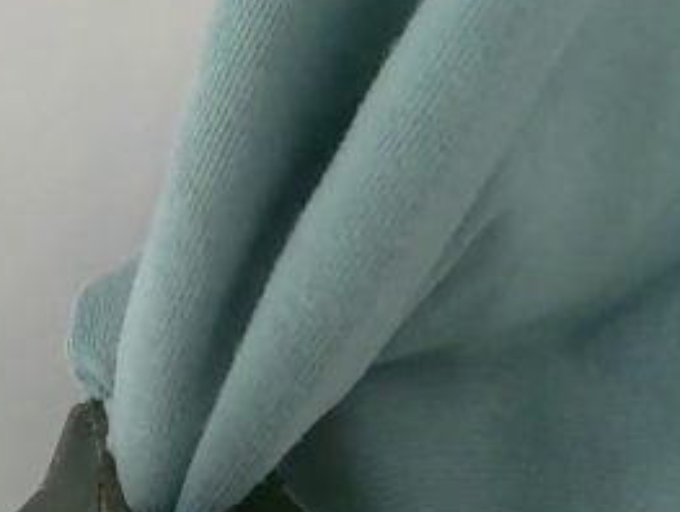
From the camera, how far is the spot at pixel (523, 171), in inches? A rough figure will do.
6
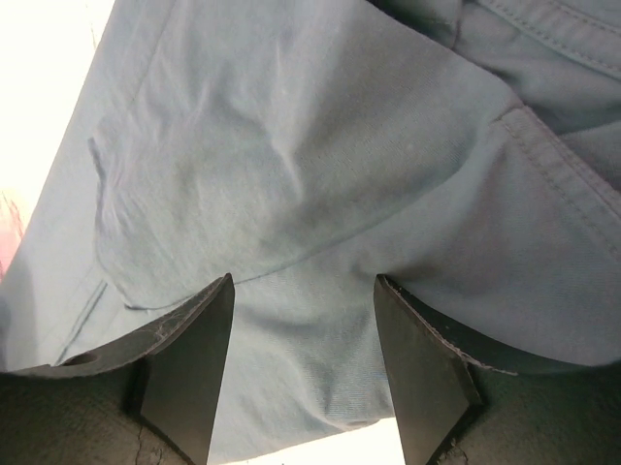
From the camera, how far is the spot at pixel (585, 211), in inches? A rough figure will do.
4
